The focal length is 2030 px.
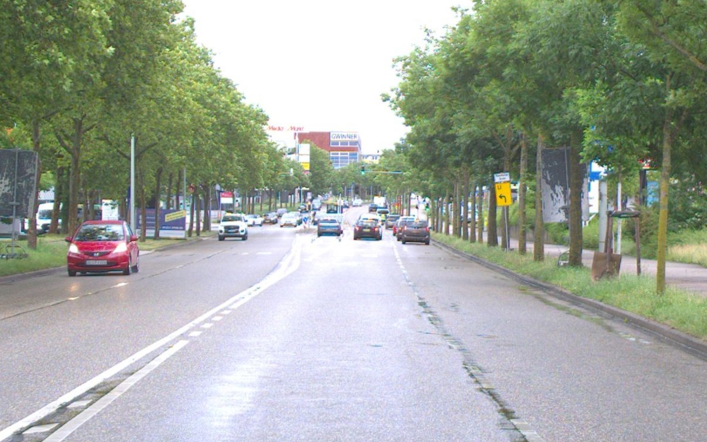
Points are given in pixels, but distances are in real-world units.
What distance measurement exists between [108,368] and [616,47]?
1961 centimetres

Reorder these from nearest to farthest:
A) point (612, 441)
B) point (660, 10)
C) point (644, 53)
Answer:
1. point (612, 441)
2. point (660, 10)
3. point (644, 53)

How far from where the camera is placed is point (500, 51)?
51.0m

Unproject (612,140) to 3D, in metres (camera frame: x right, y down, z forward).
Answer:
(5.41, -1.67, 42.53)

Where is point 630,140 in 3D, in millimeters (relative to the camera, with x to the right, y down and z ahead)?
(5817, -1688, 42803)

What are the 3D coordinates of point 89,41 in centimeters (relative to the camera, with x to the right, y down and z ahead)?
(-522, -353, 4037)

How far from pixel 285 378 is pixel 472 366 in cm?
318

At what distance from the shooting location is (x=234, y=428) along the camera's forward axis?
576 inches

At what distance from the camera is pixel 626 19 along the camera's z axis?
123 ft

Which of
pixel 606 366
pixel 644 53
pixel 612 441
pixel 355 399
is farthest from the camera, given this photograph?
pixel 644 53

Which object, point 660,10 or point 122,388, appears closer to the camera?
point 122,388

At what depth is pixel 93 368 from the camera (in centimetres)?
1977

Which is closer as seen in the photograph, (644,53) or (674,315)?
(674,315)

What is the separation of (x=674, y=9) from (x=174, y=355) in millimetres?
12378

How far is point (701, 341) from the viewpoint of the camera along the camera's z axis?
27.9 metres

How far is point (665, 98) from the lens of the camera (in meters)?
36.3

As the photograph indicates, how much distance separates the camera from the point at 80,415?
15.1 m

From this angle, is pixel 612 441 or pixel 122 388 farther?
pixel 122 388

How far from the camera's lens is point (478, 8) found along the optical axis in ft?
205

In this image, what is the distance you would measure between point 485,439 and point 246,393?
3.38 meters

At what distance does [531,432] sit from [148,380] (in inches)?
184

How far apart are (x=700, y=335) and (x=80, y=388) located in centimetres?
1302

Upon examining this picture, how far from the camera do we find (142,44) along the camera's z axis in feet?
157
